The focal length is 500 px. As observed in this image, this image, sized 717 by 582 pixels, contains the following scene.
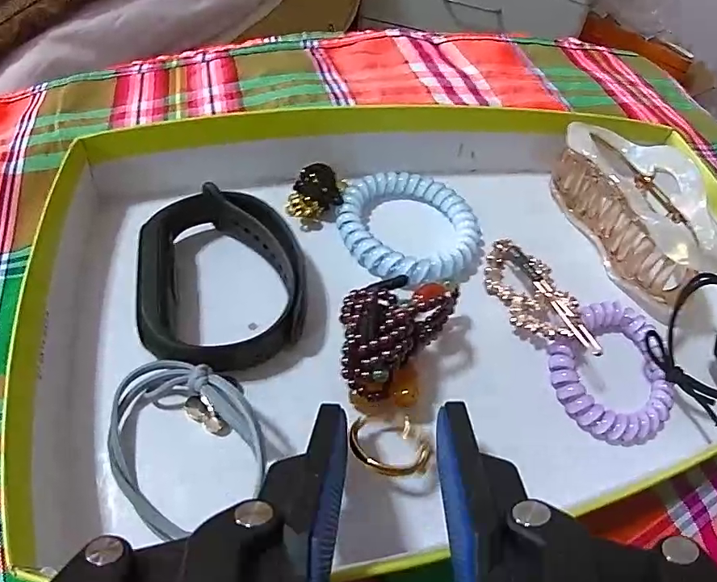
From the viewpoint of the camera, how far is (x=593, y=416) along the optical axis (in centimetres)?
14.2

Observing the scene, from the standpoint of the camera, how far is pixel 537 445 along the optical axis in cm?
14.0

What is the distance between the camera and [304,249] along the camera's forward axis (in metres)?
0.175

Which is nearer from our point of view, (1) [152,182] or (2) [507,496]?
(2) [507,496]

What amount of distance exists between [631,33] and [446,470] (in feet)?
3.695

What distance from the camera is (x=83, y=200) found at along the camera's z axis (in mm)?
161

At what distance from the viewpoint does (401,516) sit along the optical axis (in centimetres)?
12.5

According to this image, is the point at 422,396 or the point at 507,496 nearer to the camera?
the point at 507,496

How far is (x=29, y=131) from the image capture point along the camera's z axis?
19.5 centimetres

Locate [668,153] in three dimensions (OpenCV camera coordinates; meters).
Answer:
(0.131, -0.059, 0.175)

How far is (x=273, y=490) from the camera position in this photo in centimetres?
8.4

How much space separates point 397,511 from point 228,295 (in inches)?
3.41

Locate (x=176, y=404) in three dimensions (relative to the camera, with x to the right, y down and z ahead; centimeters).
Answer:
(-5.4, 3.3, 13.7)

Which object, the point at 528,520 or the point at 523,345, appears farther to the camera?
the point at 523,345

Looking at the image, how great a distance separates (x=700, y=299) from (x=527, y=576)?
0.593 ft

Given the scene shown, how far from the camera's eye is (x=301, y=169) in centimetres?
19.1

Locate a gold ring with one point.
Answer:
[390,450]

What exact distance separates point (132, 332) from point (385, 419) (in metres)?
0.085
